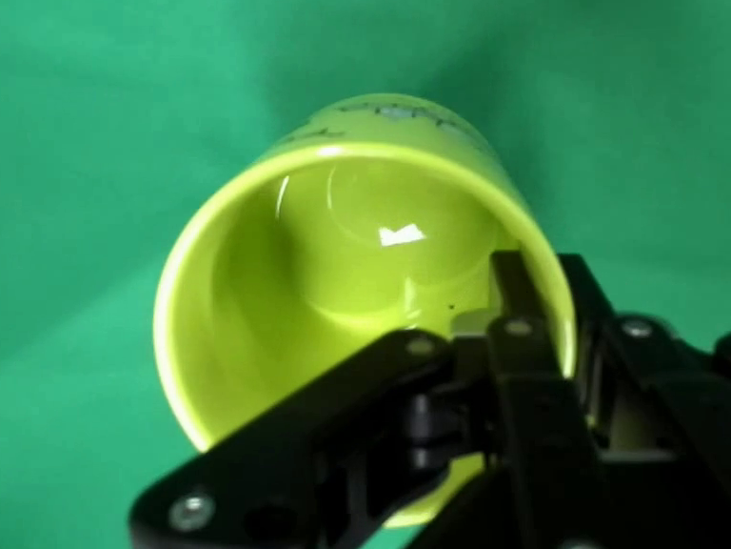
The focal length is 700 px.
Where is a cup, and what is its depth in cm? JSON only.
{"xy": [333, 251], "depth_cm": 22.7}
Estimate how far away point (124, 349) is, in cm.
30.5
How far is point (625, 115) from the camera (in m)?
0.262
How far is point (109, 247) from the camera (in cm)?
28.7
